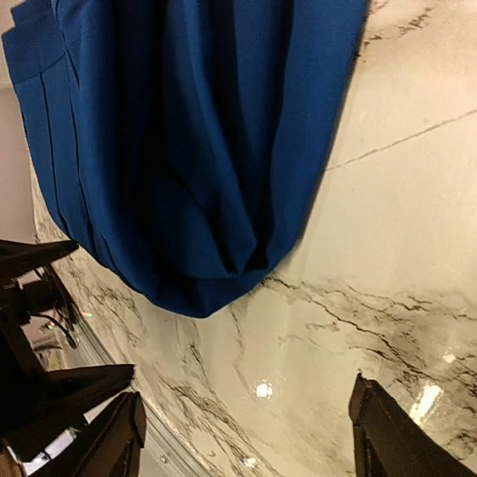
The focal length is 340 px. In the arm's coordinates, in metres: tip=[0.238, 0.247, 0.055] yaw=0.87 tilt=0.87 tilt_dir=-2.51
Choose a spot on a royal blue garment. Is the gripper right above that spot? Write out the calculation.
Royal blue garment: pixel (179, 116)
Where the gripper would land: (330, 349)
Offset right in the image ≈ -0.064 m
Offset up in the image ≈ 0.087 m
Image right, in the arm's axes = (cos(yaw), sin(yaw)) = (cos(0.87), sin(0.87)) = (0.645, 0.764)
Image up, in the arm's axes = (-sin(yaw), cos(yaw)) = (-0.764, 0.645)
Move = offset right · image right + offset up · image up = -0.064 · (0.645, 0.764) + 0.087 · (-0.764, 0.645) = (-0.108, 0.007) m
New position = tip + move = (0.238, 0.247) + (-0.108, 0.007) = (0.130, 0.254) m
Distance to move = √((-0.108)² + 0.007²) = 0.108 m
Lined up (within 0.02 m)? 0.108 ≥ 0.02, so no
